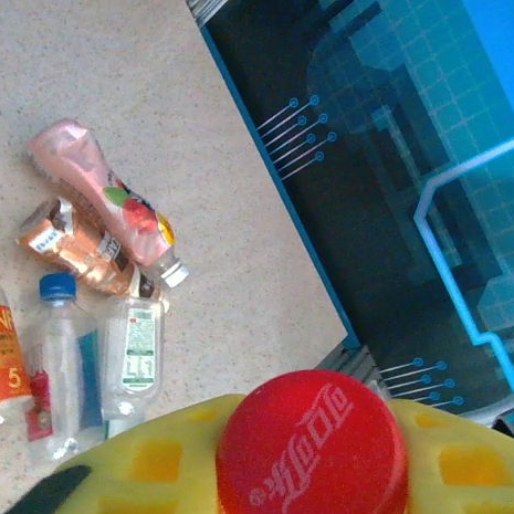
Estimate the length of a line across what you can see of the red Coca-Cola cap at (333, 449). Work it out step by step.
Actual size ≈ 3.1 cm
Edge pixels: (218, 449), (405, 449)
Size in pixels = 405 − 218 = 187 px
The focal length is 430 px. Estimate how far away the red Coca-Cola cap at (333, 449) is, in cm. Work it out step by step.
Depth = focal length × actual size / size in pixels = 430 × 3.1 / 187 = 7.1 cm
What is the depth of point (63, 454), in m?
0.34
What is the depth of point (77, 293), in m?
0.44
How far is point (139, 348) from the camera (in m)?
0.41
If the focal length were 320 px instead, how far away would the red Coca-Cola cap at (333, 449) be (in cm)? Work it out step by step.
Depth = focal length × actual size / size in pixels = 320 × 3.1 / 187 = 5.3 cm
